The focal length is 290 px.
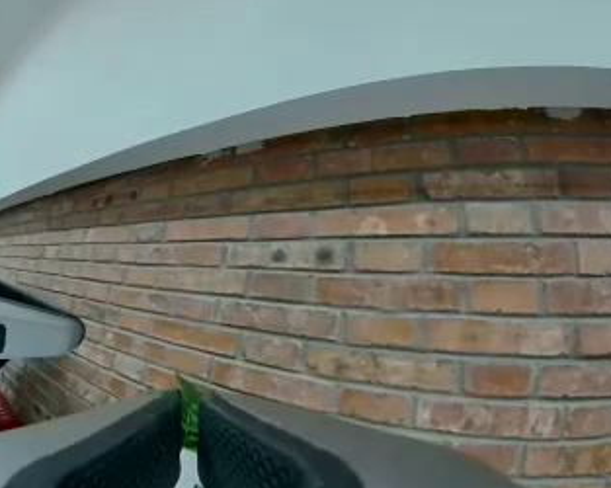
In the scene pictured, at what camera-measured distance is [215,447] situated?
0.084m

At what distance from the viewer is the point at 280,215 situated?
1.959 feet

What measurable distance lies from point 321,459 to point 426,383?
1.517 feet

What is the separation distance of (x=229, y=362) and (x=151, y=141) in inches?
20.09

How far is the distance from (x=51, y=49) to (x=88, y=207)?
1.206m

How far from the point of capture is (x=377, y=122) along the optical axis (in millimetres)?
581

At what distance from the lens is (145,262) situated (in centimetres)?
68.5

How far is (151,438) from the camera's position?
70 millimetres

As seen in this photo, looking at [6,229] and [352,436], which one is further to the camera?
[6,229]

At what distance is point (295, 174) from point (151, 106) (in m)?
0.384

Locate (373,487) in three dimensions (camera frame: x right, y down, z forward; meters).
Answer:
(0.019, 0.051, 0.056)

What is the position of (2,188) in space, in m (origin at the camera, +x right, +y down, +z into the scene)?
(-1.401, -0.283, 0.891)

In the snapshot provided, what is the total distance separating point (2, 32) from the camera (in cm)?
130.0

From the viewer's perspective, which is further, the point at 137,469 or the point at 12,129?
the point at 12,129

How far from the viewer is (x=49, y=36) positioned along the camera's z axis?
3.808 ft

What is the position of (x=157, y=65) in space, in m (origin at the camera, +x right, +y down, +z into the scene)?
(-0.348, -0.476, 0.626)

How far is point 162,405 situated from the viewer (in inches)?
3.22

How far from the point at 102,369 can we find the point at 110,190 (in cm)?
58.7

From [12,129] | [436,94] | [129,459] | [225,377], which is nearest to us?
[129,459]

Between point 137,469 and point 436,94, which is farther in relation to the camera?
point 436,94

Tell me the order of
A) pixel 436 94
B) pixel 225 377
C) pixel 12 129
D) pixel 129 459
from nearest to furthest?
pixel 129 459
pixel 436 94
pixel 225 377
pixel 12 129

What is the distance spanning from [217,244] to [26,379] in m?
1.062

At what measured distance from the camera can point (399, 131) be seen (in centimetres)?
56.5
